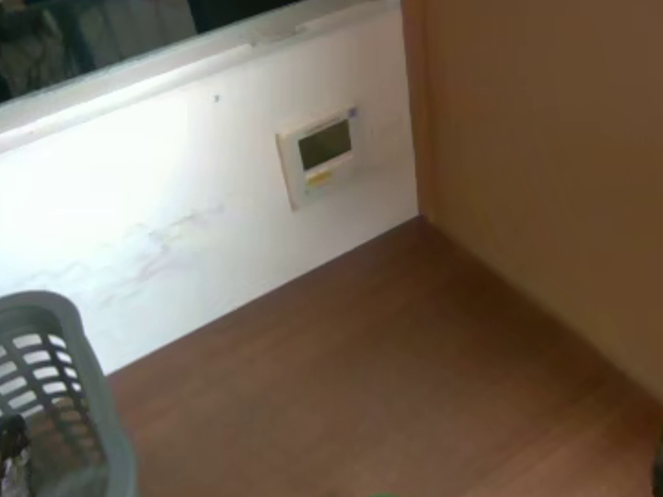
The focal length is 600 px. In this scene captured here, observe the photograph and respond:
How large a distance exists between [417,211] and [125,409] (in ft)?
1.820

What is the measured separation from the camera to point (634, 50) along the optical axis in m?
0.537

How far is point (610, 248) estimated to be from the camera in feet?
2.229

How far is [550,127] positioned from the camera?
2.219 feet

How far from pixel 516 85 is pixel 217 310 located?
53.1 centimetres

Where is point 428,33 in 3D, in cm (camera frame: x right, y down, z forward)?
(13.3, -29.3, 79.6)

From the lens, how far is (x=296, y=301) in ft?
3.032

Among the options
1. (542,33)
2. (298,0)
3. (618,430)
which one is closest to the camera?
(542,33)

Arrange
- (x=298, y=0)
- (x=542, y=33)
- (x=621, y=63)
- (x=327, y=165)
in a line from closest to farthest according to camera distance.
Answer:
(x=621, y=63) < (x=542, y=33) < (x=298, y=0) < (x=327, y=165)

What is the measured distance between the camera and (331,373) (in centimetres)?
81.5

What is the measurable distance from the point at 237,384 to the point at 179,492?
15.7 centimetres

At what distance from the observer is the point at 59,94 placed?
0.671 meters

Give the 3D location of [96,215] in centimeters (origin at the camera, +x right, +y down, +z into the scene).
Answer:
(-28.3, -4.0, 72.5)

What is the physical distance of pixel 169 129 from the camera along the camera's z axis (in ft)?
2.347

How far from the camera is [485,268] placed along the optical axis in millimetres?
923

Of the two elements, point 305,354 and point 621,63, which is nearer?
point 621,63

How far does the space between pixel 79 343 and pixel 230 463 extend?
284 mm

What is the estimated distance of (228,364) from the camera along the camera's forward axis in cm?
84.8

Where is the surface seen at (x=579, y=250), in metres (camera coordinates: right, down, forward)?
(0.305, 0.002, 0.723)

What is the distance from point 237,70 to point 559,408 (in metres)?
0.570

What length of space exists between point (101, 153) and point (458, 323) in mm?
520

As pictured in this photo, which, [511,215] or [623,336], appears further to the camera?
[511,215]

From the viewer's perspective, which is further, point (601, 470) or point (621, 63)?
point (601, 470)
